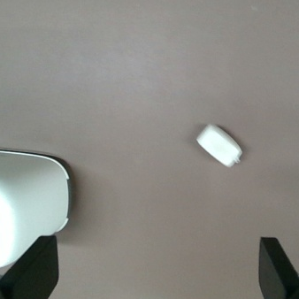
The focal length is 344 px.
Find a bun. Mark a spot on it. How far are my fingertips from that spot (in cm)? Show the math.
Where the fingertips would meet: at (158, 257), depth ~ 16.4 cm
Bun: at (218, 144), depth ~ 51.3 cm
Ahead = object depth - fingertip depth = 51.3 - 16.4 = 34.9 cm
Right of the fingertips ~ 6.8 cm
Down from the fingertips ~ -3.7 cm
Distance = sqrt(ahead**2 + right**2 + down**2) = sqrt(34.9**2 + 6.8**2 + (-3.7)**2) = 35.7 cm
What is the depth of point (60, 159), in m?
0.59
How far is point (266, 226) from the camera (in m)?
0.55
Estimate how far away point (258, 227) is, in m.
0.55
